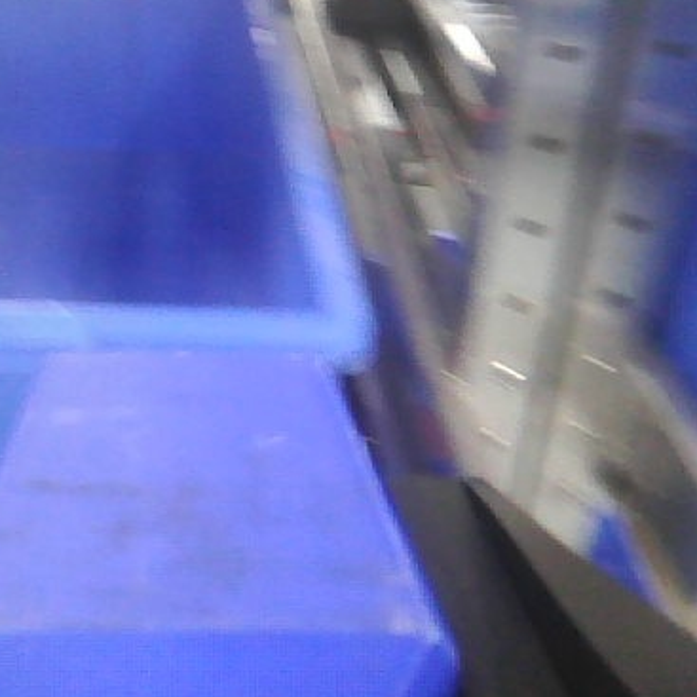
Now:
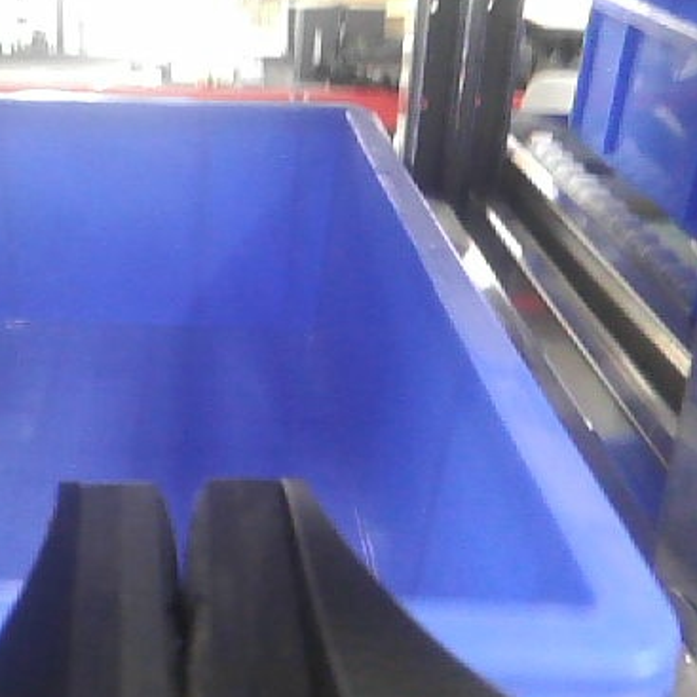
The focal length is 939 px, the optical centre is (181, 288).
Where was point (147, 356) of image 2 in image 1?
[90, 174]
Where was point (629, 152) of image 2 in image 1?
out of view
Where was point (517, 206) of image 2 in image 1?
[416, 42]
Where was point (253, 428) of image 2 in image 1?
[171, 229]
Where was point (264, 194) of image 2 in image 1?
[184, 40]
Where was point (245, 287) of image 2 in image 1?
[170, 118]
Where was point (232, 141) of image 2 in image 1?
out of view
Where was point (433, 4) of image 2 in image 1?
out of view
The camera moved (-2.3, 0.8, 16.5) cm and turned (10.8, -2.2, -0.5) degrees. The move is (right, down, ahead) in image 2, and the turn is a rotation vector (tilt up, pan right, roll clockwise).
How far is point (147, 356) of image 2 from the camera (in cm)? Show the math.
Same point in image 1: (90, 174)
Lens distortion: small
Corrected for the turn = (90, 174) rotated by (-10.8, 2.2, 0.5) degrees = (127, 351)
Disparity in x = 127 - 147 = -20 px
Pixels from centre = 127 - 181 = -54 px
Depth = (focal length * move right - pixels from centre * move ahead) / disparity = (939 * (-2.3) - (-54) * 16.5) / (-20) = (-2159.7 - (-891)) / (-20) = -1268.7 / (-20) = 63.4 cm
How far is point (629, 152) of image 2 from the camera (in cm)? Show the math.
Same point in image 1: out of view, so can't triangulate
Depth by eye ~ 95.3 cm
